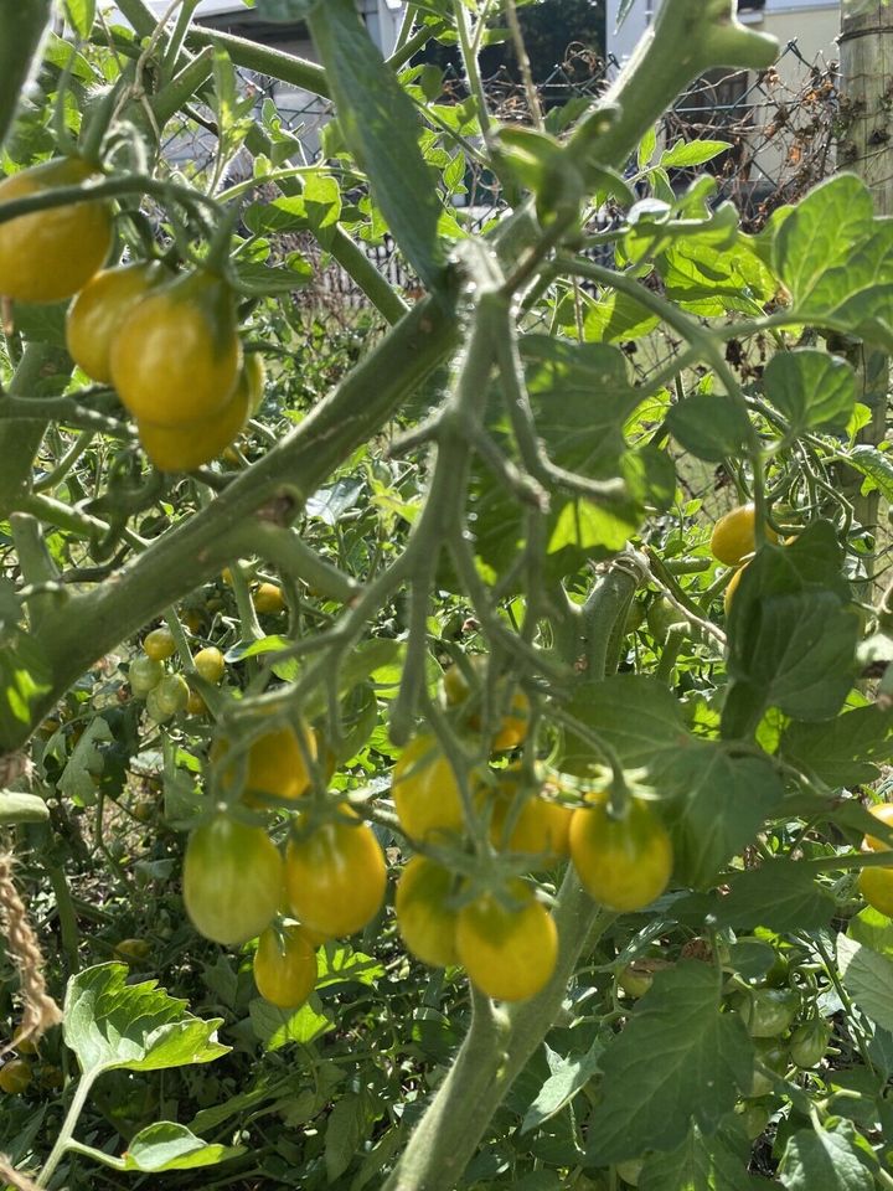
the tomato leaf at column 669, row 1067 span across (meters): 0.04
length estimate for the cluster of tomatoes at column 426, row 888 (meters): 0.12
the cluster of tomatoes at column 426, row 888 range from camera (meters): 0.42
the tomato leaf at column 669, row 1067 range from camera (meters): 0.53
